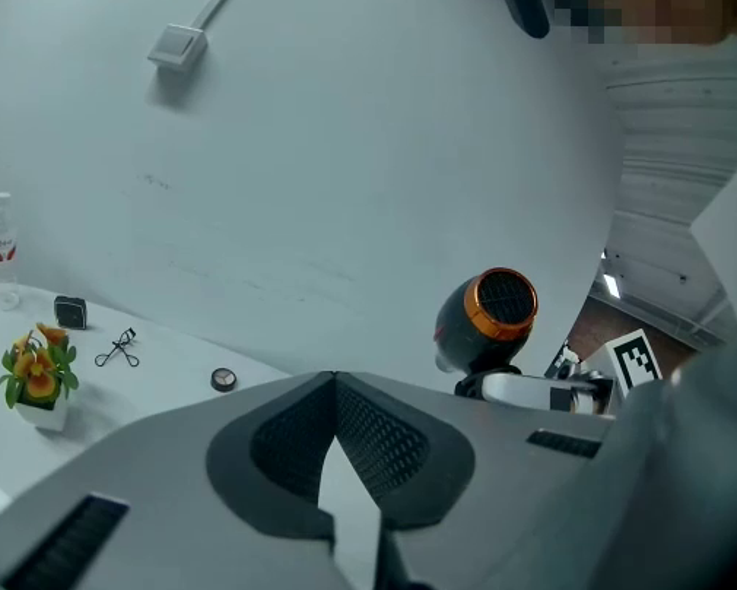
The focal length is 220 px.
How far from the dryer at <486, 324> is the surface at <508, 110> (m)? Use a full sentence.
Answer:
The real-world distance between the surface at <508, 110> and the dryer at <486, 324> is approximately 0.689 m.
How far from the surface at <296, 364> is the surface at <410, 165> (m)? Use a full sentence.
Answer:
The real-world distance between the surface at <410, 165> and the surface at <296, 364> is approximately 0.548 m.
How far from the surface at <272, 343> is the surface at <434, 161> (m)? Use a full sentence.
Answer:
The real-world distance between the surface at <434, 161> and the surface at <272, 343> is approximately 0.574 m.
How far from the surface at <237, 364> is the surface at <524, 143> (m)? Use a full sentence.
Answer:
The real-world distance between the surface at <524, 143> and the surface at <237, 364> is approximately 0.991 m.
